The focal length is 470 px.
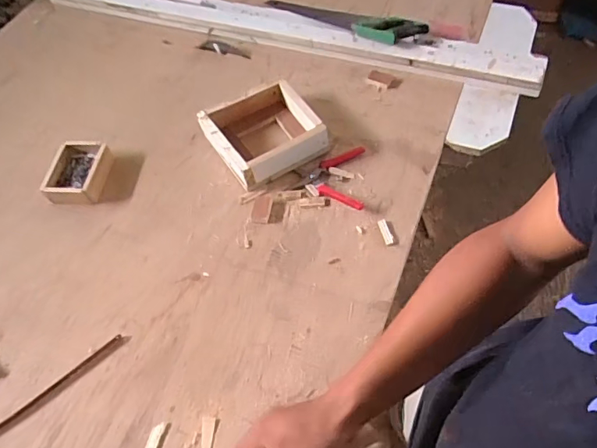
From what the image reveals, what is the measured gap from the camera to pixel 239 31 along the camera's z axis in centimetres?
117.6

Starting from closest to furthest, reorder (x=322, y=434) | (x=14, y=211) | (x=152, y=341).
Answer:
(x=322, y=434), (x=152, y=341), (x=14, y=211)

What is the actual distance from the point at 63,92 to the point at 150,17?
1.039ft

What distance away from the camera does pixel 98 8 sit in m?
1.347

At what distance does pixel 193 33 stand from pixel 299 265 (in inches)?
28.65

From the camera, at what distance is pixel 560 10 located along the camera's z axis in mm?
1881

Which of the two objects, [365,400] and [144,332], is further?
[144,332]

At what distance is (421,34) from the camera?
1060 mm

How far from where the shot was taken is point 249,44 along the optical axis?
1.170m

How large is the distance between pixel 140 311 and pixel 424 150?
2.001 feet

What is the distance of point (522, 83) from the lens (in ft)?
3.114

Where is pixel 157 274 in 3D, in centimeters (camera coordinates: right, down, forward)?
(-24.8, 9.1, 85.1)

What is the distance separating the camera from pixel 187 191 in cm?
94.5

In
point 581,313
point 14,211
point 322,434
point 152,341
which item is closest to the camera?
point 581,313

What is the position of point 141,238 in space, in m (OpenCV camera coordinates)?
(-0.285, 0.029, 0.887)

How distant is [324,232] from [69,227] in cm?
48.9

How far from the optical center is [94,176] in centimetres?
96.0

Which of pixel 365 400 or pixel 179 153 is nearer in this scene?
pixel 365 400

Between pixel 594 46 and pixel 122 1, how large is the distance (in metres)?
1.767

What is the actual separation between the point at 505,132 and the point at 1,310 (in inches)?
38.95

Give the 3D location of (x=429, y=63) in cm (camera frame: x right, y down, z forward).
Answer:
(28.5, -34.3, 101.9)

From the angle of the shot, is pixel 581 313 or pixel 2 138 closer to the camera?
pixel 581 313

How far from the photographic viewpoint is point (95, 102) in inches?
45.21
